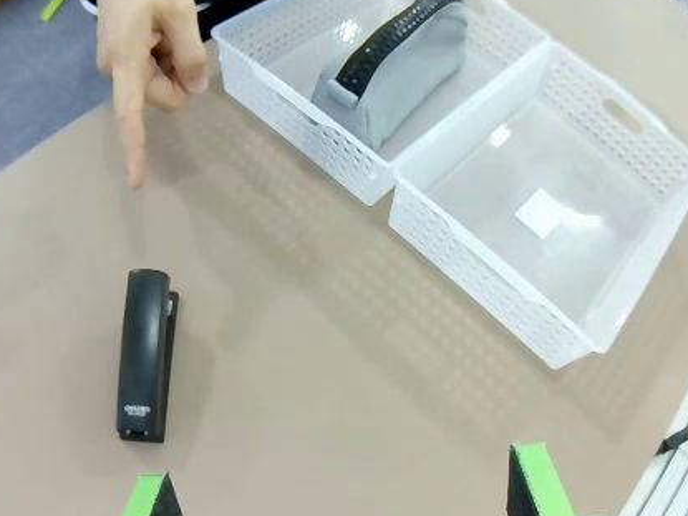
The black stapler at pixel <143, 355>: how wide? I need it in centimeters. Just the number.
3.6
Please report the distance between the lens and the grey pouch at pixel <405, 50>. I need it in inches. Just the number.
20.6
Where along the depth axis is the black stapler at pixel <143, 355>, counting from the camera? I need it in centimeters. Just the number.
39.7
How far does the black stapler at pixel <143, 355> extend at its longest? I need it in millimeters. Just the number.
118
